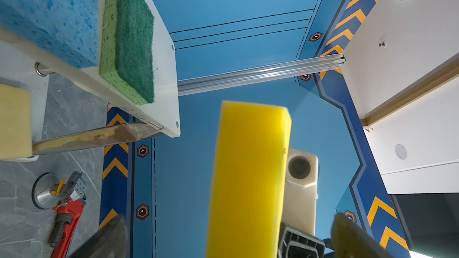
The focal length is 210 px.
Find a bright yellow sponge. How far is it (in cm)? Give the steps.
Position in the image: (247, 191)
Opposite edges: (211, 198), (282, 206)
Span in pixels = √((282 - 211)² + (206 - 198)²) = 71 px
Physical span ≈ 2.9 cm
Distance = focal length · physical span / span in pixels = 210 · 2.9 / 71 = 8.6 cm
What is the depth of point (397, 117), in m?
1.964
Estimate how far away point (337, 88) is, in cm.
84.0
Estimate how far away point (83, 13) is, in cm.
14.3
